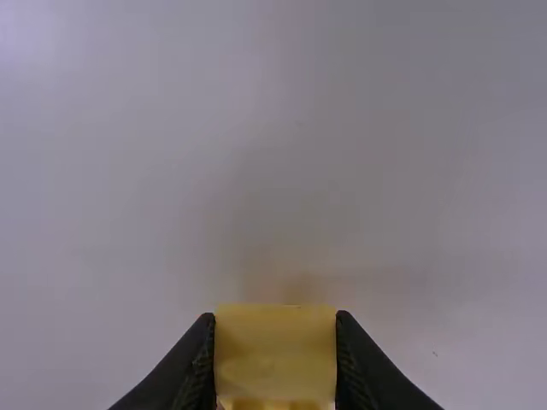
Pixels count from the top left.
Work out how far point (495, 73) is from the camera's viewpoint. Depth: 0.079 m.
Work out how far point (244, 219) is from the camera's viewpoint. Depth: 0.104 m.
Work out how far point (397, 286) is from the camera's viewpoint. Depth: 0.106 m.
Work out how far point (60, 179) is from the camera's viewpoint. Depth: 0.106 m.
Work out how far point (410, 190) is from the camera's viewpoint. Depth: 0.093 m.
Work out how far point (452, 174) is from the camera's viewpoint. Depth: 0.090 m.
